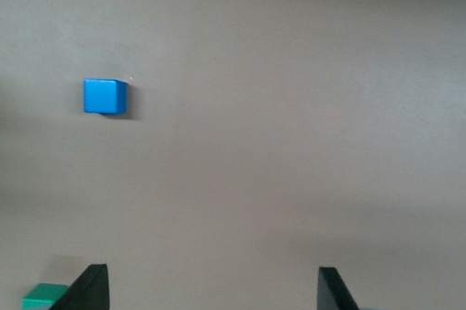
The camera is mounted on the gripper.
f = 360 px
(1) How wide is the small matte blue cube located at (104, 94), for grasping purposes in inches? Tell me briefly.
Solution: Just about 2.4 inches.
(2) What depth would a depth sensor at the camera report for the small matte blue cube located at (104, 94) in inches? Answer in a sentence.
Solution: It's 20.5 inches away.
